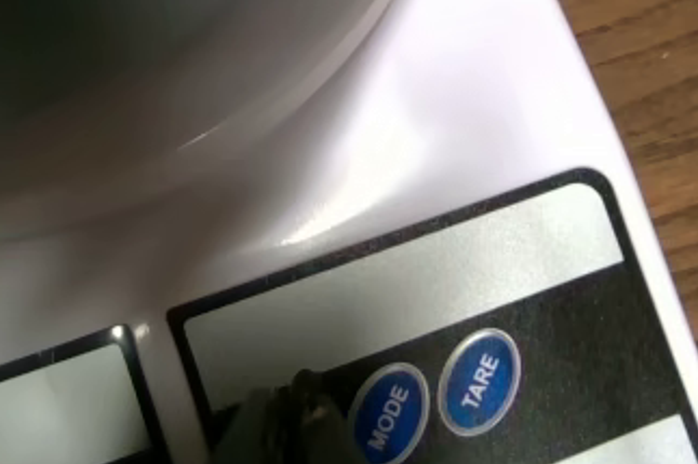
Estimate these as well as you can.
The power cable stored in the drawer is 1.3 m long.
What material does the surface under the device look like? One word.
Wood
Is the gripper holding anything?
Nothing that can be seen
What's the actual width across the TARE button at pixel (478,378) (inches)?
0.5 inches
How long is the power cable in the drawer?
1.3 m
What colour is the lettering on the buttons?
White
